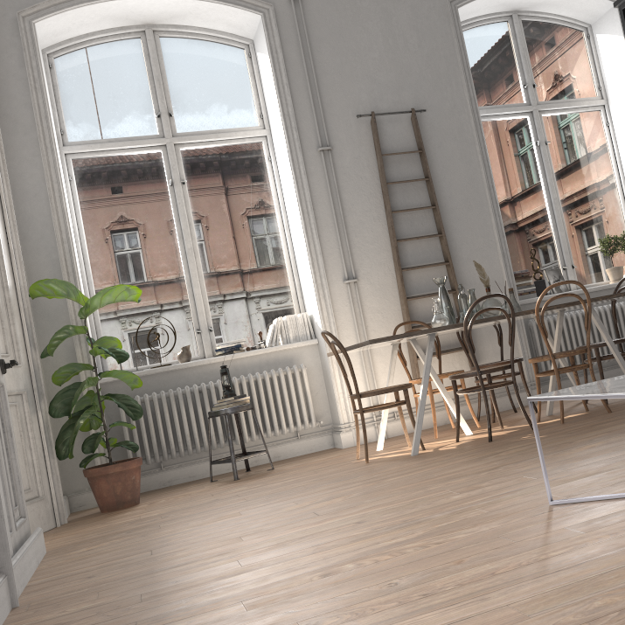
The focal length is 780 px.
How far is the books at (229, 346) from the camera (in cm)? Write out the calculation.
Edge pixels: (216, 348), (242, 345)
Real span ≈ 22.3 cm
Span in pixels = √((242 − 216)² + (348 − 345)²) = 26 px
Depth = focal length × real span ÷ span in pixels = 780 × 22.3 ÷ 26 = 669.0 cm
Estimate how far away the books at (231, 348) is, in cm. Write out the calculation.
Edge pixels: (215, 351), (243, 347)
Real span ≈ 23.7 cm
Span in pixels = √((243 − 215)² + (351 − 347)²) = 28 px
Depth = focal length × real span ÷ span in pixels = 780 × 23.7 ÷ 28 = 660.2 cm
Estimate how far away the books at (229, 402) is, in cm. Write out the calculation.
Edge pixels: (213, 405), (250, 399)
Real span ≈ 28.5 cm
Span in pixels = √((250 − 213)² + (405 − 399)²) = 37 px
Depth = focal length × real span ÷ span in pixels = 780 × 28.5 ÷ 37 = 600.8 cm
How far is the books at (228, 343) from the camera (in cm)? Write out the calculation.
Edge pixels: (215, 345), (245, 341)
Real span ≈ 24.9 cm
Span in pixels = √((245 − 215)² + (345 − 341)²) = 30 px
Depth = focal length × real span ÷ span in pixels = 780 × 24.9 ÷ 30 = 647.4 cm
